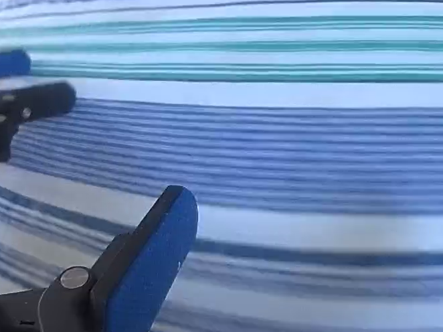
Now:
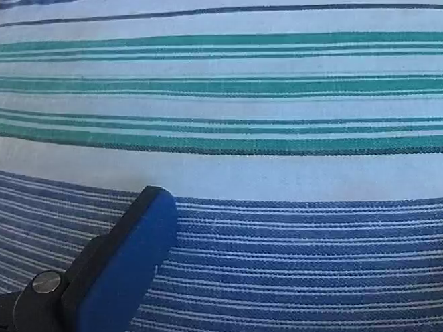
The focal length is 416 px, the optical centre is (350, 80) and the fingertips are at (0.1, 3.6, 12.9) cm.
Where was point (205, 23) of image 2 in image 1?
[238, 10]
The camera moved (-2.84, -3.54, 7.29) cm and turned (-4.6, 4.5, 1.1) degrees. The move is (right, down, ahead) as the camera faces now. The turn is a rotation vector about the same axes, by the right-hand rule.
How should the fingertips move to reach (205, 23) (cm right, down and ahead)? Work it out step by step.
Same point in image 1: (238, 10)
Lens distortion: small
Without the rotation = (238, 10) rotated by (4.6, -4.5, -1.1) degrees = (198, -25)
Parallax in y = -25 - 23 = -48 px
Pixels from centre = -25 - 80 = -105 px
Depth = (focal length * move down - pixels from centre * move ahead) / parallax = (416 * (-3.54) - (-105) * 7.29) / (-48) = (-1472.64 - (-765.45)) / (-48) = -707.19 / (-48) = 14.7 cm
Right of the camera ~ -5.4 cm
Down from the camera ~ -2.1 cm
Offset = (right, down, depth) - fingertips = (-5.4, -2.1, 14.7) - (0.1, 3.6, 12.9) = (-5.5, -5.7, 1.8) cm
Would closing now pinch that exact spot? no
